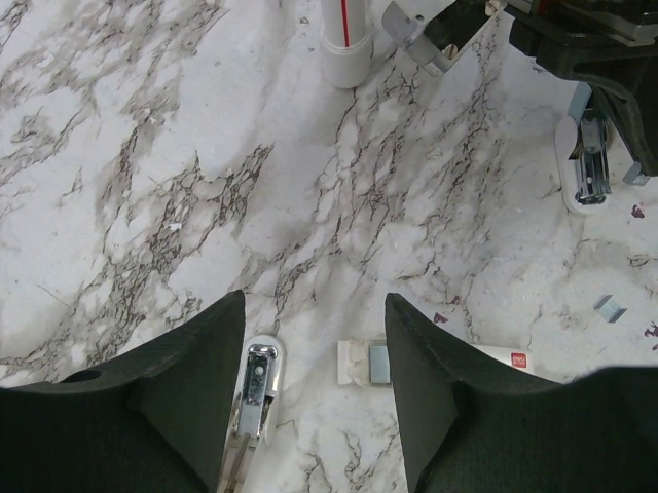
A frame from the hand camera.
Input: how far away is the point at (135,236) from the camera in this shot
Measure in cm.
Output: 29.3 cm
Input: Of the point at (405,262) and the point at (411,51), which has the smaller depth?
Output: the point at (411,51)
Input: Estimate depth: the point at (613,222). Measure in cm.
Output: 27.0 cm
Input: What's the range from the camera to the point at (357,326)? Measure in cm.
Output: 27.2 cm
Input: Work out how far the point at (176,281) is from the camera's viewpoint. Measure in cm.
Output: 28.6 cm
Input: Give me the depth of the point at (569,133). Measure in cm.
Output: 26.3 cm
